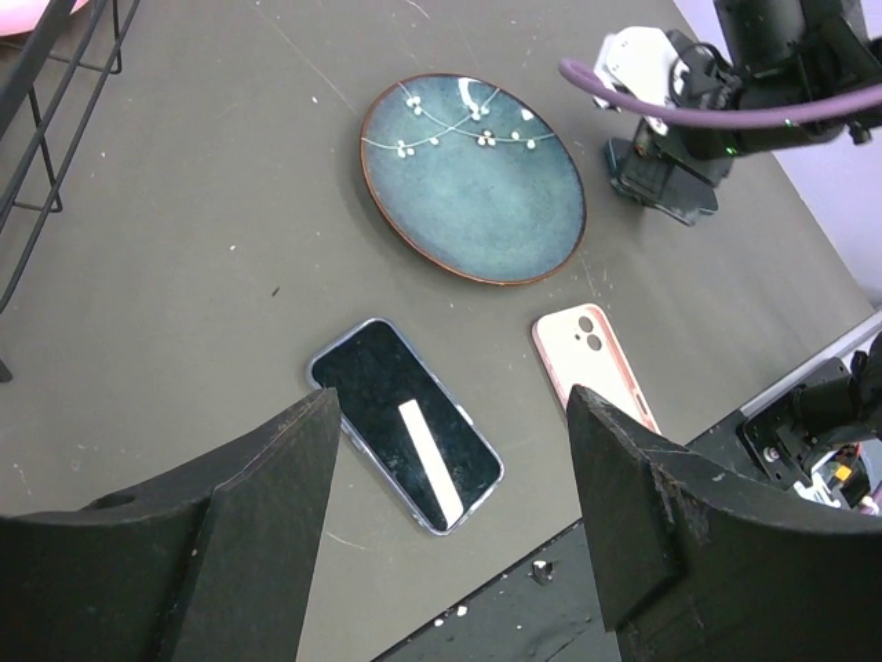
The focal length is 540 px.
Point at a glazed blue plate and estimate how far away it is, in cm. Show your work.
Pixel: (470, 175)
Edge pixels: (385, 92), (560, 266)
Size in the image = sqrt((560 - 385)^2 + (266 - 92)^2) = 247 px
Actual size ≈ 20.8 cm
Depth = focal length * actual size / size in the image = 540 * 20.8 / 247 = 45.5 cm
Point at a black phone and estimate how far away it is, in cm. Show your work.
Pixel: (403, 419)
Edge pixels: (338, 339), (476, 508)
Size in the image = sqrt((476 - 338)^2 + (508 - 339)^2) = 218 px
Actual size ≈ 15.0 cm
Depth = focal length * actual size / size in the image = 540 * 15.0 / 218 = 37.2 cm
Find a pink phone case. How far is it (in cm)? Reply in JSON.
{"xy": [576, 344], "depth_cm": 46.5}
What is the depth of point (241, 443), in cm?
10.2
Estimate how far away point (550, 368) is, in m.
0.443
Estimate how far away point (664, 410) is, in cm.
47.9
